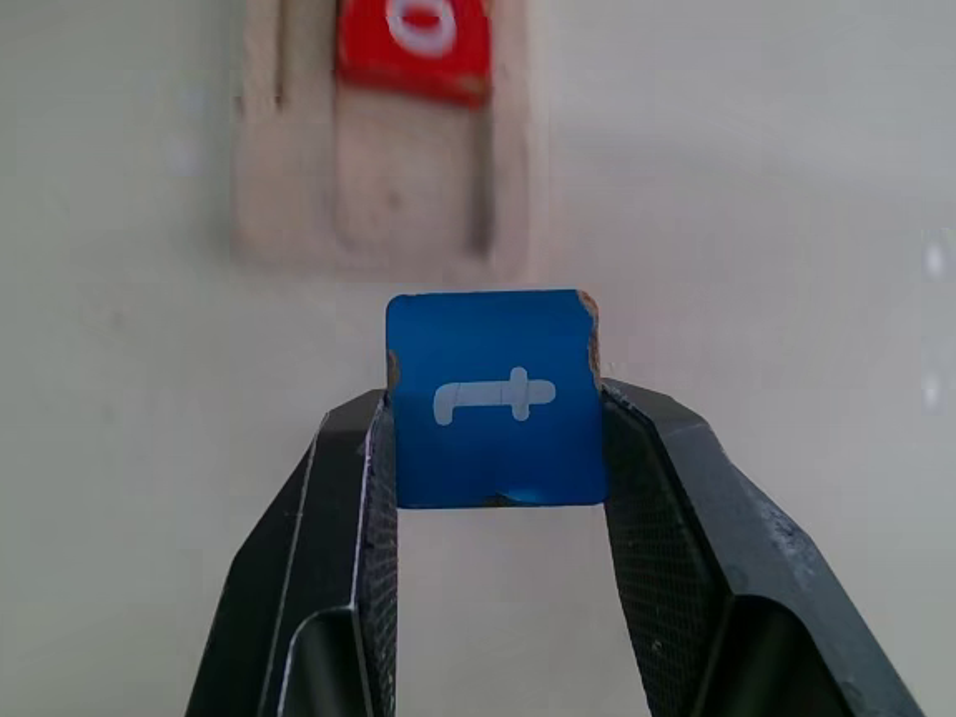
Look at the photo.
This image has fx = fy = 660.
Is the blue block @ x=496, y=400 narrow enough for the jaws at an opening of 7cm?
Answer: Yes
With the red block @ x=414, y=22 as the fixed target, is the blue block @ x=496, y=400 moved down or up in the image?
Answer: Up
